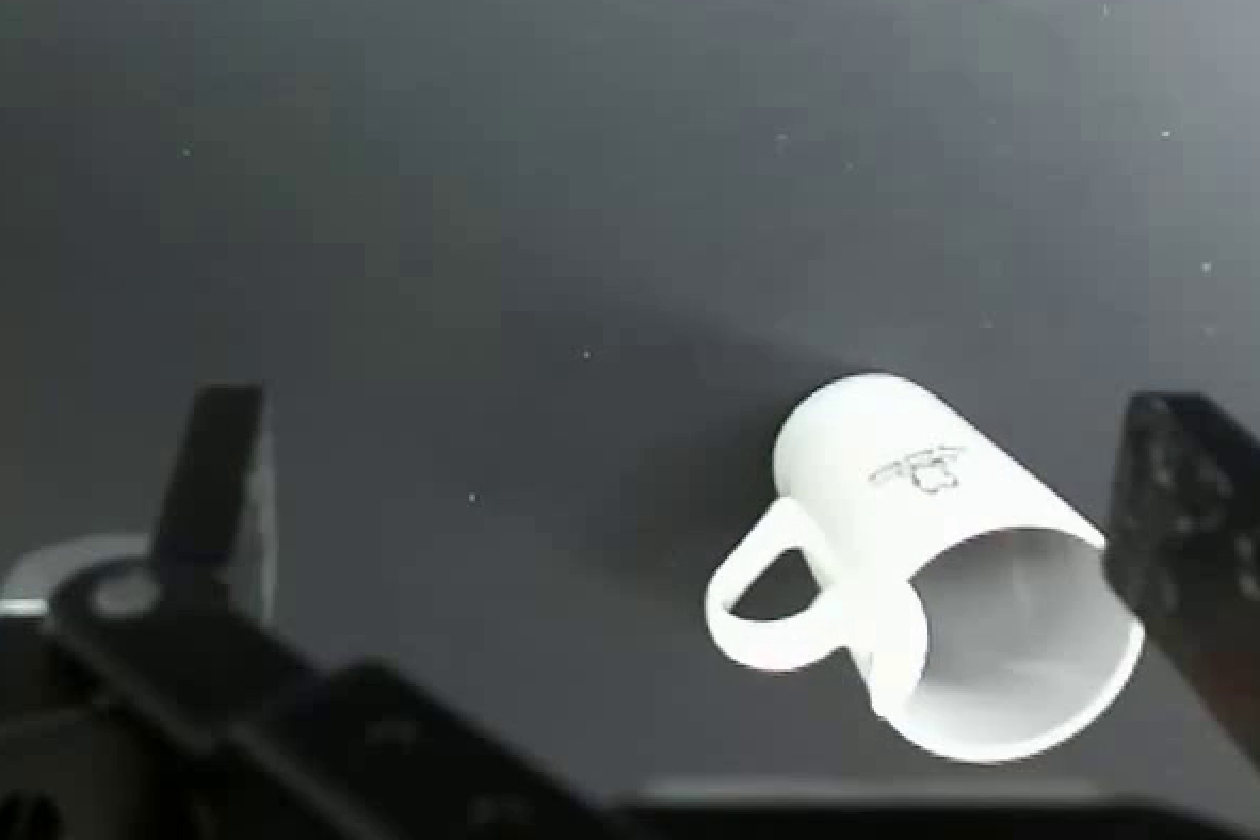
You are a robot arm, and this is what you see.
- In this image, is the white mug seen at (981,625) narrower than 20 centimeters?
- Yes.
